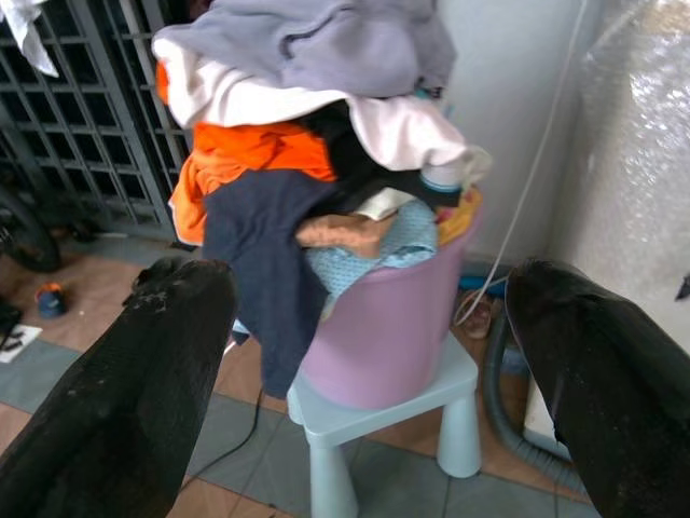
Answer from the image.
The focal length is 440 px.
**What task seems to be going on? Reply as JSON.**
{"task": "handling a pile of laundry"}

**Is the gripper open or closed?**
The gripper is open.

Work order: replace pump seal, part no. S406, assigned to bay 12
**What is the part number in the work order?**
The part number is S406.

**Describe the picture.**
A pink basket overflowing with clothes sits on a pale blue stool on a tiled floor, seen between two dark gripper fingers.

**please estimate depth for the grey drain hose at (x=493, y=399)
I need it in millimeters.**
About 933 mm

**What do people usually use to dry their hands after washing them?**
A towel

